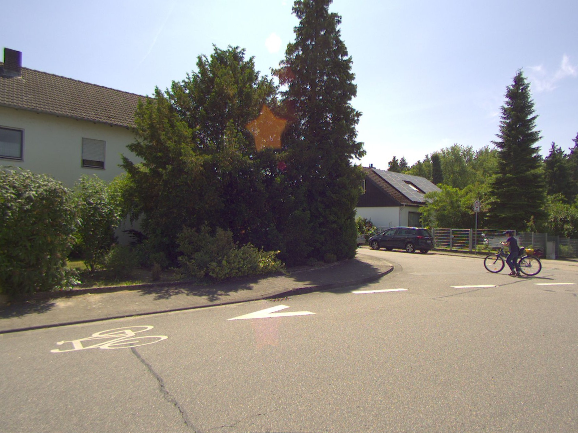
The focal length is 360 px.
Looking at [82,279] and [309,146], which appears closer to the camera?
[82,279]

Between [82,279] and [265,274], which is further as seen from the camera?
[265,274]

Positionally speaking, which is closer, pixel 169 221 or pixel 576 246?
pixel 169 221

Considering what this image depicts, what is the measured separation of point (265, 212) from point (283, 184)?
1670 mm

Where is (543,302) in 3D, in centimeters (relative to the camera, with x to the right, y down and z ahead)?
(508, 166, 722)

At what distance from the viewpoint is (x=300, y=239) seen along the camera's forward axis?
11.3 meters

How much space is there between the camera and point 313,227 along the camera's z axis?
39.8ft

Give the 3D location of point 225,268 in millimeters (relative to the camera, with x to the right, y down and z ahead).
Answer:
(-1583, 1247, 8769)

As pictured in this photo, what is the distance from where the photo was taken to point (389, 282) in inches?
370

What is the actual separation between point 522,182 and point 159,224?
2771 cm

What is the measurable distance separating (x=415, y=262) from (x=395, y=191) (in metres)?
19.0

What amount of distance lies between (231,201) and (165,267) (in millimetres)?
3569

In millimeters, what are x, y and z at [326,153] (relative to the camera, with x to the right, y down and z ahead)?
(1384, -2219, 13194)

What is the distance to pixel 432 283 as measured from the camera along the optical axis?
956 cm

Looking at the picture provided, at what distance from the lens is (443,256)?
61.9 feet

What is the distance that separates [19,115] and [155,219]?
854 centimetres

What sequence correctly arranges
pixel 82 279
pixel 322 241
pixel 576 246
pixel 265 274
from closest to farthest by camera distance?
pixel 82 279 < pixel 265 274 < pixel 322 241 < pixel 576 246

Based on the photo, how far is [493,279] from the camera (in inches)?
406

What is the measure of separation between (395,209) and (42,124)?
26.0m

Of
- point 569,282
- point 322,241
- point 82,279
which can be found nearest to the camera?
point 82,279

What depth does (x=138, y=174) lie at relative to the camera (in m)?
12.3

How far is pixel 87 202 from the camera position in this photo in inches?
351

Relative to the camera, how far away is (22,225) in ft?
20.1
